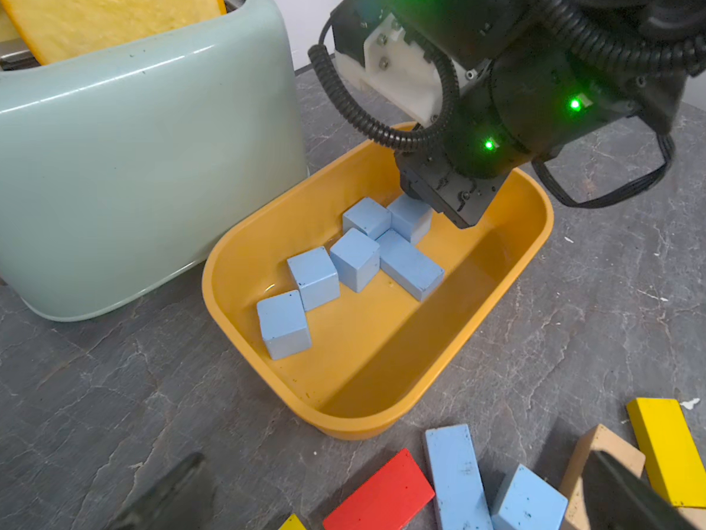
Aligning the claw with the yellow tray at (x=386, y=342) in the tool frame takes 0.8 cm to the left and 11.3 cm down.
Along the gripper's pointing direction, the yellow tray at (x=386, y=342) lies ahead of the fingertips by 16.9 cm.
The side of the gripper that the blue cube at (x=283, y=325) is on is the left.
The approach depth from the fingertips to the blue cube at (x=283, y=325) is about 15.0 cm.
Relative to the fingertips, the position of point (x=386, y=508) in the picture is lower.
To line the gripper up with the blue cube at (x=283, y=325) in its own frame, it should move 7.6 cm to the left and 8.3 cm down.
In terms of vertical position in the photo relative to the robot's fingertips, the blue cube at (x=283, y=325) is further up.
